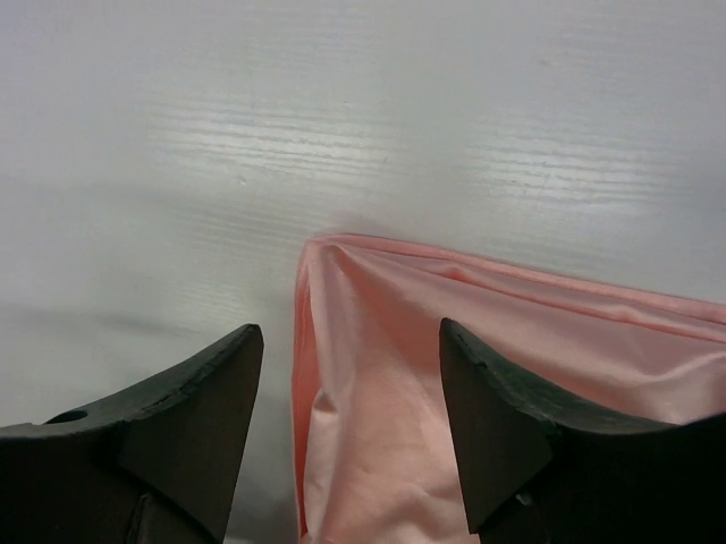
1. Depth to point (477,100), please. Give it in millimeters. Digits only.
217
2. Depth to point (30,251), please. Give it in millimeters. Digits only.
265
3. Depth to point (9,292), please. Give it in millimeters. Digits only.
273
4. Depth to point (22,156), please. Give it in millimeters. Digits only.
251
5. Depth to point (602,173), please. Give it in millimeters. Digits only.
218
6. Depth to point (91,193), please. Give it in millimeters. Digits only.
252
